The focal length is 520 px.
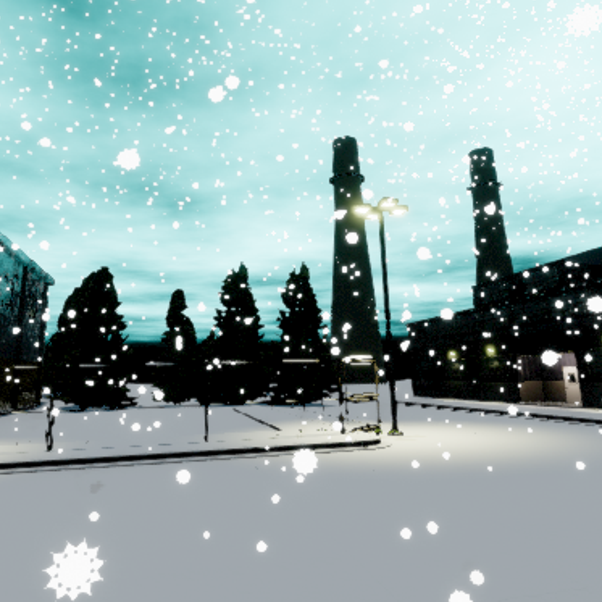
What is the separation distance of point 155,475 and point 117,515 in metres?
4.38

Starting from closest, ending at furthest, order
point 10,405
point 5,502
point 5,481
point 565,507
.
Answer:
point 565,507 < point 5,502 < point 5,481 < point 10,405

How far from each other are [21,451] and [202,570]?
14.6 metres

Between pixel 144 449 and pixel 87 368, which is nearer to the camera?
pixel 144 449

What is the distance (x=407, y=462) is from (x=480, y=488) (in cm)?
391

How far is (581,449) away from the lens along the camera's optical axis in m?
17.5

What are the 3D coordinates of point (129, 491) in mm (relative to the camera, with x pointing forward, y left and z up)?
(12894, 4178, -4601)

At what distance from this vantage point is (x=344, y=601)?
20.9ft

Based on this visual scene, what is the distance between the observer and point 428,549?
812cm

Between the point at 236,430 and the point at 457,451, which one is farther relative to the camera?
the point at 236,430

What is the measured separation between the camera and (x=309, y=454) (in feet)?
9.06

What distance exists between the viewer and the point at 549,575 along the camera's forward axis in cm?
701

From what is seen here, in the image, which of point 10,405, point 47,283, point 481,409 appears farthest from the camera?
point 47,283

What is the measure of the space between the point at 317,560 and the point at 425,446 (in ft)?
40.7

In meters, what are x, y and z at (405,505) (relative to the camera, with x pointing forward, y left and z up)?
(10.77, -2.11, -4.10)

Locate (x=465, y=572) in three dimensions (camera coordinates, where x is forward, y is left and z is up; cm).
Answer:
(719, -219, -359)

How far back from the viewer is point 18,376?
5466cm

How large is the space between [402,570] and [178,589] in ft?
9.77

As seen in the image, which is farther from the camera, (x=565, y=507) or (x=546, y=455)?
(x=546, y=455)

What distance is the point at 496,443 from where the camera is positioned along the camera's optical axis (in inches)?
773

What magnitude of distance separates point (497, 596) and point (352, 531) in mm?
3111

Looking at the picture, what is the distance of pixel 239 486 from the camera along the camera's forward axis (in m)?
13.1

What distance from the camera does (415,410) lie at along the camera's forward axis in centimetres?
3721
